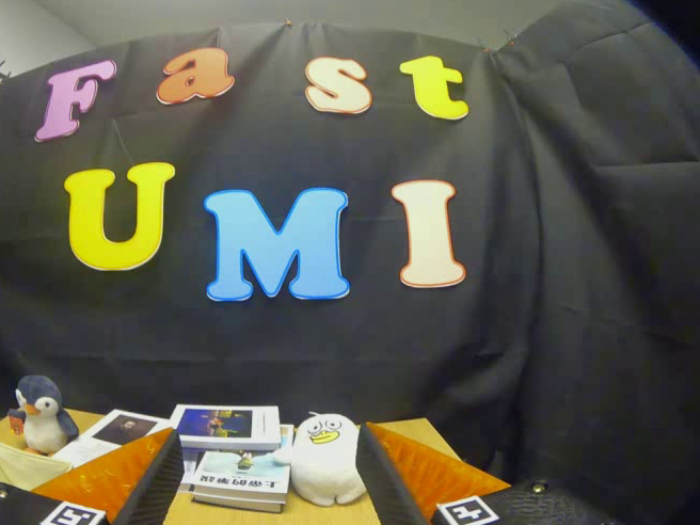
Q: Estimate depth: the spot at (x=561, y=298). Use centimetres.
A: about 79.2 centimeters
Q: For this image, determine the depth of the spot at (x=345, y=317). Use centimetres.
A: about 85.8 centimeters
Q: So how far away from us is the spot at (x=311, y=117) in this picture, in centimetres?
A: about 84.7 centimeters
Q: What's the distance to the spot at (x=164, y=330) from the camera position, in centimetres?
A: about 79.4 centimeters
